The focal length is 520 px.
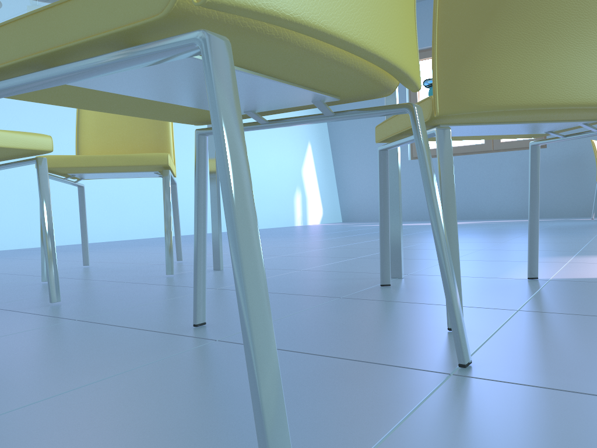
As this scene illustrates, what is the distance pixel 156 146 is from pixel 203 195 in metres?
1.18

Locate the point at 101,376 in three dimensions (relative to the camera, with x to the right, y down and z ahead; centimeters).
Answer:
(-24, 18, 62)

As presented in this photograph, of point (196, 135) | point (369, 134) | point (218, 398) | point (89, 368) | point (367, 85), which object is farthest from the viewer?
point (369, 134)

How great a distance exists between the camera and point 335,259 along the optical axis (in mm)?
1900

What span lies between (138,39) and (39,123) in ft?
11.5

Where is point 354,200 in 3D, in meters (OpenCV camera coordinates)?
(0.70, -0.29, 6.48)

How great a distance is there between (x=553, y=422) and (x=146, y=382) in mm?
423

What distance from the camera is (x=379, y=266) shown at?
1.63m

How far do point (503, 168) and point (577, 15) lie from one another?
5015 mm

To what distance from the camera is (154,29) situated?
0.39m

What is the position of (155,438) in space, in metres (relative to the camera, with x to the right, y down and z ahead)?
(-0.12, 0.18, 0.44)

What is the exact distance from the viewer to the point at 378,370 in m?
0.61

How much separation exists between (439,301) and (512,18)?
0.52 m

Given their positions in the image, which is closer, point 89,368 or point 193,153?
point 89,368

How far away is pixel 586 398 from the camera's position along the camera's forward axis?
0.50 m

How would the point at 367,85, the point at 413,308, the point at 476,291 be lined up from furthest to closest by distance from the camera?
1. the point at 476,291
2. the point at 413,308
3. the point at 367,85

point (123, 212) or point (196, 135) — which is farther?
point (123, 212)

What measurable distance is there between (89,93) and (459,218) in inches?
219

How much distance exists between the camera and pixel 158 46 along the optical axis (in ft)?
1.19

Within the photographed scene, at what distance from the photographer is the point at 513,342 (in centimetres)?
70

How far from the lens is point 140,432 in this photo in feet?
1.50

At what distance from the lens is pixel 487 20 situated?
0.80m

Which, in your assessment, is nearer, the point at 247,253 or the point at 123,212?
the point at 247,253
